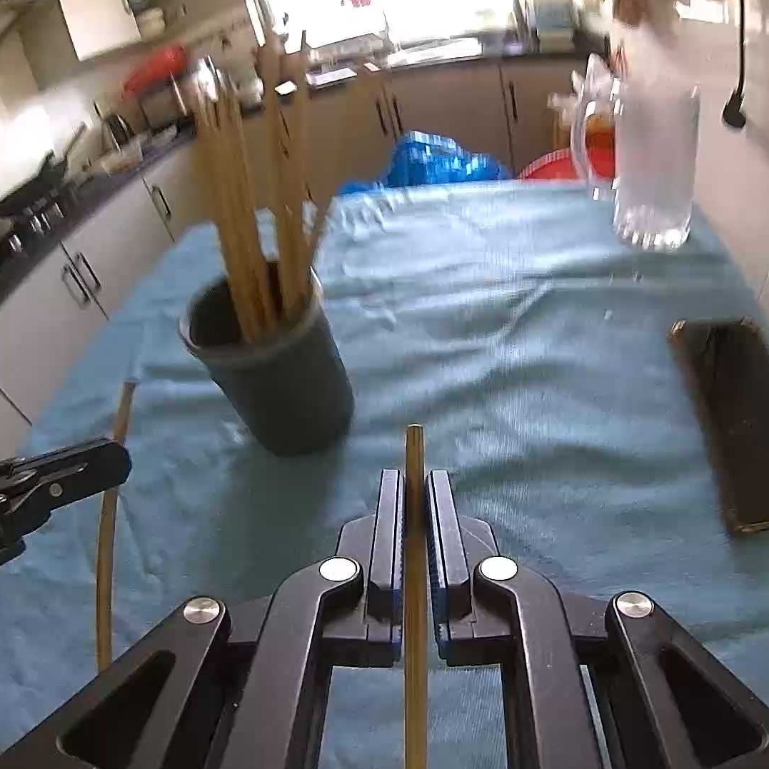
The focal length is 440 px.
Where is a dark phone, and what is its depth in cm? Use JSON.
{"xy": [762, 453], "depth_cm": 19.2}
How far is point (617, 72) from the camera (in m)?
0.903
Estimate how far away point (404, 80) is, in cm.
114.7
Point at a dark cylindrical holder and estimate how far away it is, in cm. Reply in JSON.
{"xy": [285, 382], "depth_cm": 22.9}
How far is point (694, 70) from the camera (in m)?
0.483
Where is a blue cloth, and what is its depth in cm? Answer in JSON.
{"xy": [492, 318], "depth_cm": 32.8}
